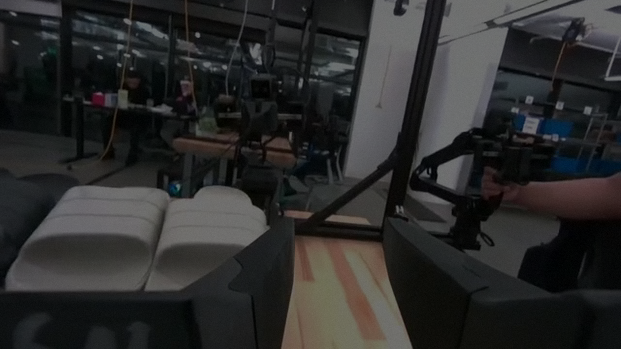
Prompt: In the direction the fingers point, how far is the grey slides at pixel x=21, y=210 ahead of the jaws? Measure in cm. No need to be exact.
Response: Approximately 14 cm.

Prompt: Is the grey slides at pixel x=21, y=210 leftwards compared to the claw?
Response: Yes.

